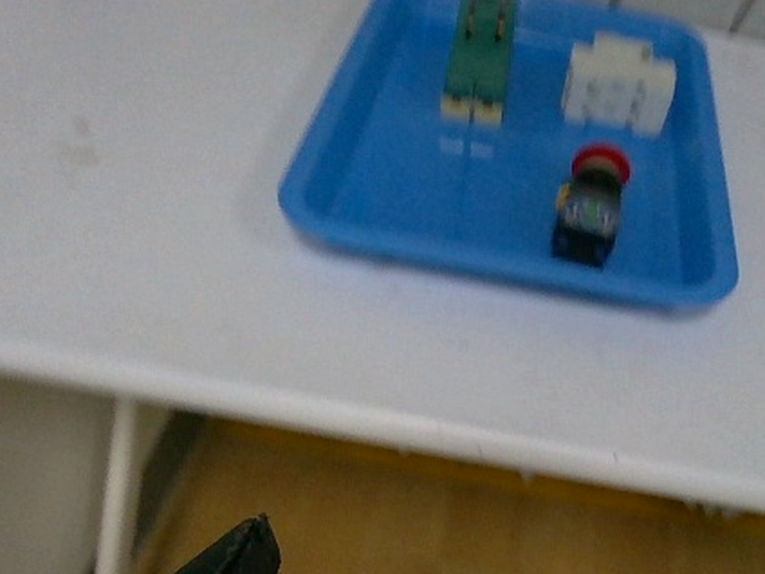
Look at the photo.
* **the blue tray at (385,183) left-right offset from the fingertips:** left: 7.6 cm
* **lens-to-blue tray distance:** 45.6 cm
